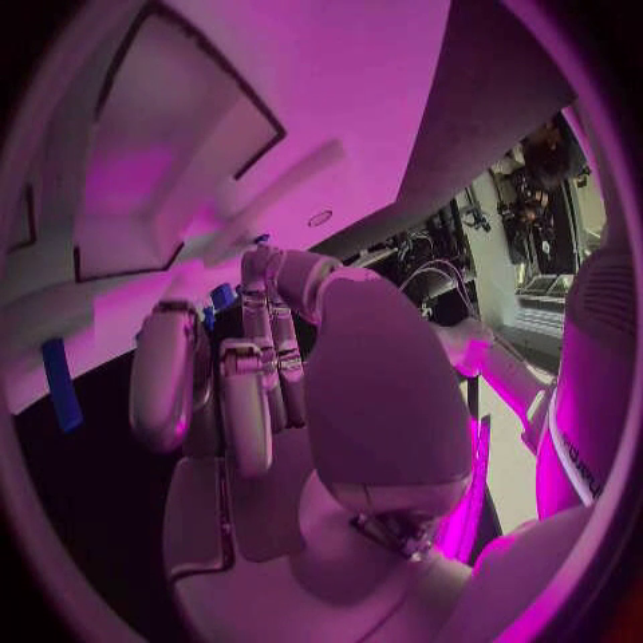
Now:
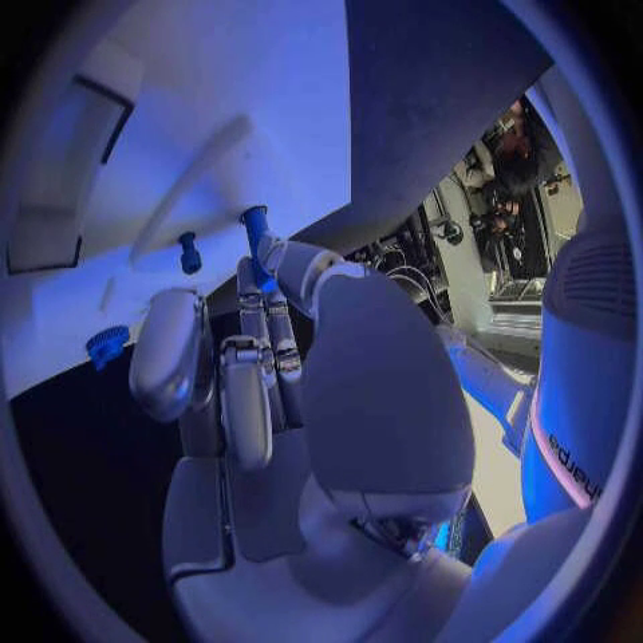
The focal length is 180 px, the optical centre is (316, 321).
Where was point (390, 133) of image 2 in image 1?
[440, 147]
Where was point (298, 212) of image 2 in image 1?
[350, 211]
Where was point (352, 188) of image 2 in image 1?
[399, 191]
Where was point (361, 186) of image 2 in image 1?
[406, 188]
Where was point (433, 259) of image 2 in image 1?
[463, 249]
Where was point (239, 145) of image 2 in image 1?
[325, 162]
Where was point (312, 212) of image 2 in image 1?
[362, 211]
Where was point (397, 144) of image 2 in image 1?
[444, 154]
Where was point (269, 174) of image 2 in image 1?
[340, 184]
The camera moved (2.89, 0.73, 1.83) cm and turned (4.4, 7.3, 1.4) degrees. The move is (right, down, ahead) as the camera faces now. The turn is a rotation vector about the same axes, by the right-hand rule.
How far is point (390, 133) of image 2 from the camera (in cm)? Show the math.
Same point in image 1: (440, 147)
Lens distortion: too large to triangulate
Estimated depth ≈ 10.4 cm
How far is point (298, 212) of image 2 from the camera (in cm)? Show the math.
Same point in image 1: (350, 211)
Lens distortion: too large to triangulate
Estimated depth ≈ 16.2 cm
